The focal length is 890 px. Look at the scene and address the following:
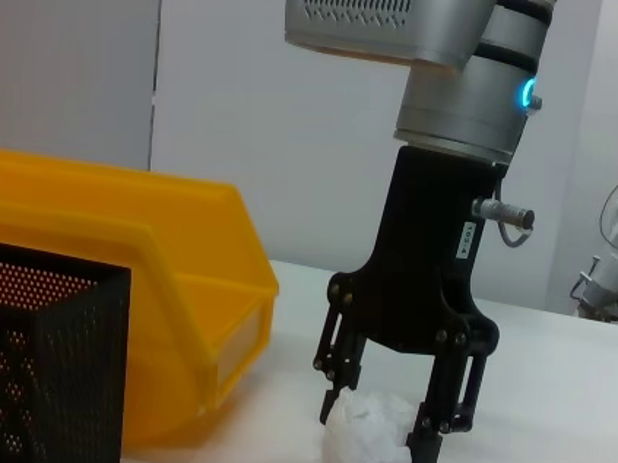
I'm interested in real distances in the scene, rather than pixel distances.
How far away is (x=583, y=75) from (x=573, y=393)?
320 millimetres

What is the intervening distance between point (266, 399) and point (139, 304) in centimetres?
13.9

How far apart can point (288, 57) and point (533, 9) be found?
513 mm

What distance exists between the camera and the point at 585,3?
786 millimetres

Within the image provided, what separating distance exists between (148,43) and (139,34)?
0.020m

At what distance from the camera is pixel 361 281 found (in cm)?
41.3

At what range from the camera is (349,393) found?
0.438 metres

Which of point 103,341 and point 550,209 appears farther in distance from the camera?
point 550,209

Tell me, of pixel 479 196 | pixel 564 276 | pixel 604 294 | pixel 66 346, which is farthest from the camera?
pixel 564 276

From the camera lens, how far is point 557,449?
514 millimetres

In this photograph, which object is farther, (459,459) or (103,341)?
(459,459)

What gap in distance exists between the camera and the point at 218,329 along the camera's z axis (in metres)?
0.539

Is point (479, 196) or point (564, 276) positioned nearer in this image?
point (479, 196)

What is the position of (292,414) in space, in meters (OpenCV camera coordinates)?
(-0.009, 0.107, 0.517)

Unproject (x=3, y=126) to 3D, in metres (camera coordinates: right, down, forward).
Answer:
(-0.226, -0.078, 0.656)

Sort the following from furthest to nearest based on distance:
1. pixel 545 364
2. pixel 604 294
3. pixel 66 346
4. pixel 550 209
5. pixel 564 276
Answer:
pixel 564 276 → pixel 604 294 → pixel 550 209 → pixel 545 364 → pixel 66 346

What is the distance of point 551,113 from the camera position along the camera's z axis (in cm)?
80.9

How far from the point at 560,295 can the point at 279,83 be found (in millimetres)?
2035

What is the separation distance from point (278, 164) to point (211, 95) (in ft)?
0.310

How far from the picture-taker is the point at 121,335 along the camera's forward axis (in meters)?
0.376

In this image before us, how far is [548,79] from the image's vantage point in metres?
0.804

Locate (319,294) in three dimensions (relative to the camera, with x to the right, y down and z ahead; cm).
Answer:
(0.9, 5.4, 76.4)

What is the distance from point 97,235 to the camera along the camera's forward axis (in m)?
0.416
